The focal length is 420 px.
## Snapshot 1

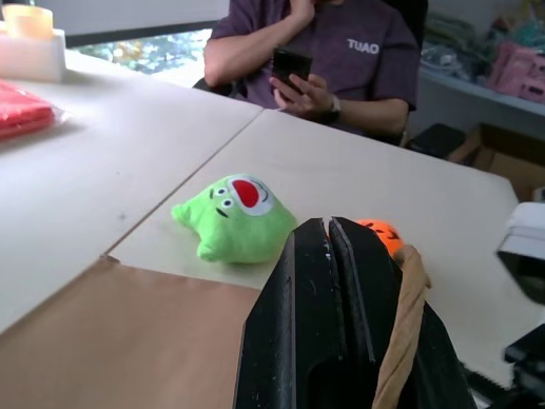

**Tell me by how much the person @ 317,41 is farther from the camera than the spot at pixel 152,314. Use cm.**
Approx. 73.5 cm

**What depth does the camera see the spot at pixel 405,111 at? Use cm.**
Approx. 106.3 cm

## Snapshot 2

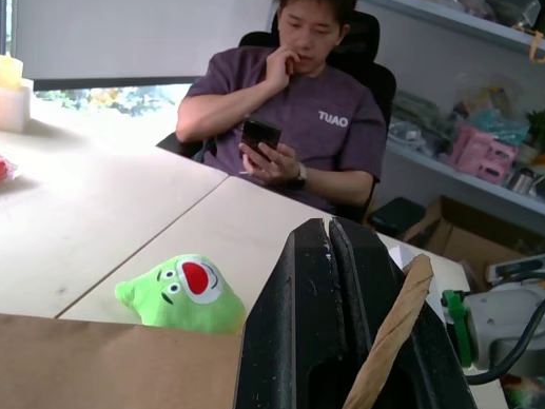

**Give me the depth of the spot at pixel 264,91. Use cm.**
Approx. 102.2 cm

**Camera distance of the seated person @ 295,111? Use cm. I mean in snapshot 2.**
Approx. 106.2 cm

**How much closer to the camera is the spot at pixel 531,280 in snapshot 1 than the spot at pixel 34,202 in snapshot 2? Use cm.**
29.6 cm

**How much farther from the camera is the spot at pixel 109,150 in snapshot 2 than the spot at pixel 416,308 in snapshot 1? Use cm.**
58.1 cm

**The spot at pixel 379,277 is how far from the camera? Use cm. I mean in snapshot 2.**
Approx. 6.8 cm

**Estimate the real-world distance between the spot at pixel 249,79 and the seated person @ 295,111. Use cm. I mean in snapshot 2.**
Approx. 15.2 cm

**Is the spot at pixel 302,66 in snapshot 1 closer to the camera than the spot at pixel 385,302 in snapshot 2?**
Nope

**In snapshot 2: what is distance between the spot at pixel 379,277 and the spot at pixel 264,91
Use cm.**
Approx. 99.8 cm

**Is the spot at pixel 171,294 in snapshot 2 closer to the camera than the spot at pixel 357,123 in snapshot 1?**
Yep

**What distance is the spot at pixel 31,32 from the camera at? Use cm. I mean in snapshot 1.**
Approx. 57.7 cm

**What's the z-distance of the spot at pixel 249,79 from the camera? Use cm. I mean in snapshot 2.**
Approx. 109.2 cm

